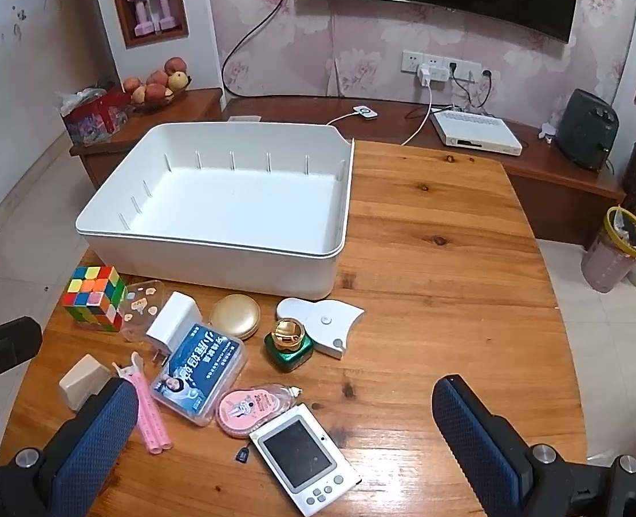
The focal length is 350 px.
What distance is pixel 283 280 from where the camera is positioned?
0.364 m

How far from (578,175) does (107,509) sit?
165.4 centimetres

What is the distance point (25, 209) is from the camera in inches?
60.66

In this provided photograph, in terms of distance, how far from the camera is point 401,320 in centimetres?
37.4

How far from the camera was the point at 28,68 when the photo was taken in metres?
1.435

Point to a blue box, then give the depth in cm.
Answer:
(198, 368), 29.6 cm

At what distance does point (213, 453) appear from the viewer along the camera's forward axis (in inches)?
10.85

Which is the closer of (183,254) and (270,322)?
(183,254)

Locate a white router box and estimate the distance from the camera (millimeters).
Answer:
[476,139], 1128 millimeters

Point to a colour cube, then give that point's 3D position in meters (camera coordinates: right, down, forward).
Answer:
(94, 296), at (-0.235, 0.038, 0.319)

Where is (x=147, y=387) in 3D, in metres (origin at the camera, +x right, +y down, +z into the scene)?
(-0.163, 0.125, 0.297)

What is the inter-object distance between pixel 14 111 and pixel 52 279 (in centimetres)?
125.5

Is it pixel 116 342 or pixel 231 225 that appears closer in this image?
pixel 116 342

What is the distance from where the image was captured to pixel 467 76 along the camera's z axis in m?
1.236

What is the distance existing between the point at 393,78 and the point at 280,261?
126.2 centimetres

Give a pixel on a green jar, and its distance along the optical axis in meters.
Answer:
[288, 341], 0.311 meters

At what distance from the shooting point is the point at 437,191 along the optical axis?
0.524 m

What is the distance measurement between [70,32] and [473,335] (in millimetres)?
2925

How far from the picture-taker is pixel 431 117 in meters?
1.256

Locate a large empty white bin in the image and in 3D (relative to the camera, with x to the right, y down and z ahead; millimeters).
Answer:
[224, 199], at (-134, -87, 498)

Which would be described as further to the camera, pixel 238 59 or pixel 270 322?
pixel 238 59

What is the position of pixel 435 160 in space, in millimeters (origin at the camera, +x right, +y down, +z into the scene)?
(207, -172, 581)
